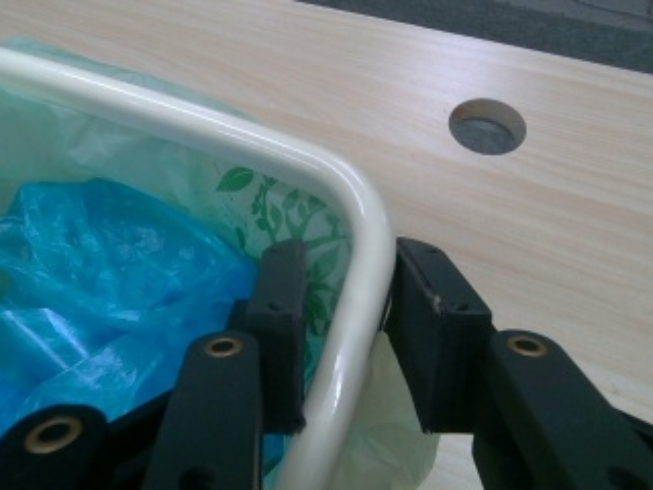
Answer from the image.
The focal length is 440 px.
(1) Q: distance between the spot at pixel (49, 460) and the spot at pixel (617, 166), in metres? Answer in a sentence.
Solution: The vector from the spot at pixel (49, 460) to the spot at pixel (617, 166) has a length of 0.322 metres.
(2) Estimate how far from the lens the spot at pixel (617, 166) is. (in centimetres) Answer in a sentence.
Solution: Measured from the camera, the spot at pixel (617, 166) is 28.1 centimetres away.
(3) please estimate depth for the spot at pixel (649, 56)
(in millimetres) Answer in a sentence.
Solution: Measured from the camera, the spot at pixel (649, 56) is 1242 millimetres away.
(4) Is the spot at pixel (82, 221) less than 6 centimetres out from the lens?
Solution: Nope.
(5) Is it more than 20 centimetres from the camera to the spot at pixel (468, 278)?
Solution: Yep.
